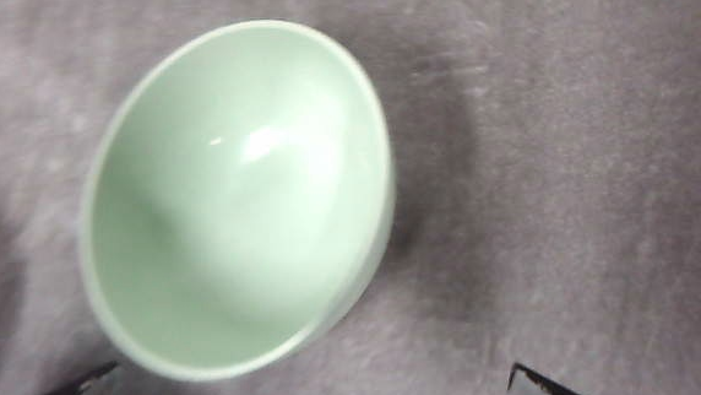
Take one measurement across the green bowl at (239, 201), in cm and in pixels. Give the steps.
Real span ~ 13.6 cm
Opposite edges: (237, 23), (237, 373)
Apparent span = 373 - 23 = 350 px
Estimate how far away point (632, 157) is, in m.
0.199
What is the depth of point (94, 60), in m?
0.335
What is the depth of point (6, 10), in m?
0.384
